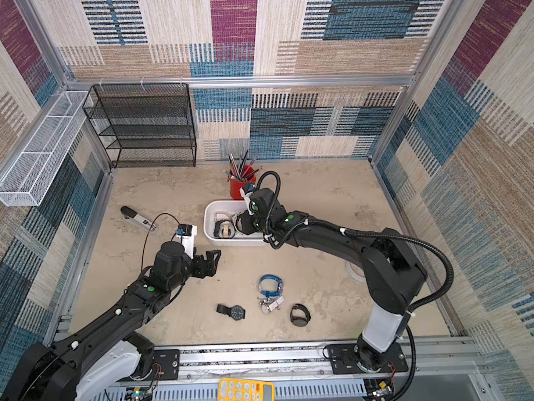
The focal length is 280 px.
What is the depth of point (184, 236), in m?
0.739
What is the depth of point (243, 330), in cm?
80.8
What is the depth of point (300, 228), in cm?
63.4
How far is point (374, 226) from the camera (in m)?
1.023
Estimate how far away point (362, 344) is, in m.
0.672
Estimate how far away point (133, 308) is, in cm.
56.5
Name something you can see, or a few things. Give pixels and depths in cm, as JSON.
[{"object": "dark brown round watch", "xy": [299, 321], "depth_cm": 79.7}, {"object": "black flat analog watch", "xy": [236, 312], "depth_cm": 82.9}, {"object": "silver metal watch", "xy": [267, 305], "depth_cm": 81.6}]
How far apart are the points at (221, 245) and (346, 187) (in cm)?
57.6
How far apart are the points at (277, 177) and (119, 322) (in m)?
0.485
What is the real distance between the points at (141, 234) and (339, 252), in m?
0.705
